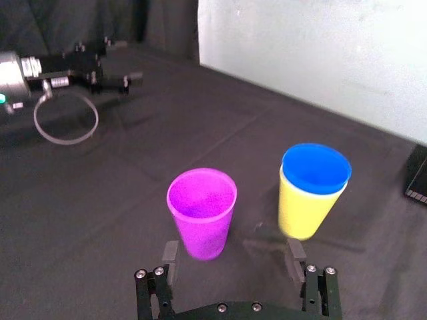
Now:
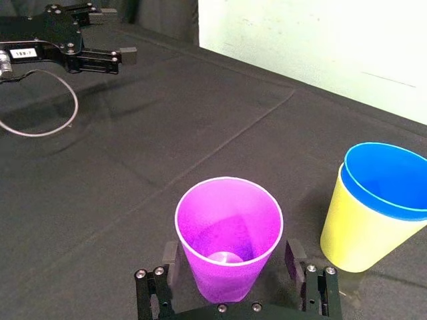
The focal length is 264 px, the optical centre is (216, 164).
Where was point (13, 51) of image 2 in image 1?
[53, 80]
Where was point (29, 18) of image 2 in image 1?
[63, 55]
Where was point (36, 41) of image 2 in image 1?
[68, 72]
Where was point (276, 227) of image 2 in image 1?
[232, 200]
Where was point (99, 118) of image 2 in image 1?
[114, 128]
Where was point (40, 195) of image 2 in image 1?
[72, 187]
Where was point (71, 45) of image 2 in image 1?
[94, 74]
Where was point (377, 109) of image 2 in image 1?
[344, 116]
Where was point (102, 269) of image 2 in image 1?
[119, 237]
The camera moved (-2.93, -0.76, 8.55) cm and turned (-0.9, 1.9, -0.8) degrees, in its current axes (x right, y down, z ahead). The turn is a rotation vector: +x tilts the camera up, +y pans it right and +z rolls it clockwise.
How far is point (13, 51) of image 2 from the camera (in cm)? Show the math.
Match in image 1: (53, 80)
Lens distortion: small
With the camera's turn undone = (53, 80) rotated by (0.9, -1.9, 0.8) degrees = (41, 71)
Parallax in x = 41 - 13 = 28 px
Pixels from centre = 41 - 216 = -175 px
Depth = (focal length * move right - pixels from centre * move ahead) / parallax = (264 * (-2.93) - (-175) * 8.55) / 28 = (-773.52 - (-1496.25)) / 28 = 722.73 / 28 = 25.8 cm
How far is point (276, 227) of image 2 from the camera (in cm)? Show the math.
Match in image 1: (232, 200)
Lens distortion: small
With the camera's turn undone = (232, 200) rotated by (0.9, -1.9, 0.8) degrees = (223, 196)
Parallax in x = 223 - 276 = -53 px
Pixels from centre = 223 - 216 = 7 px
Depth = (focal length * move right - pixels from centre * move ahead) / parallax = (264 * (-2.93) - 7 * 8.55) / (-53) = (-773.52 - 59.85) / (-53) = -833.37 / (-53) = 15.7 cm
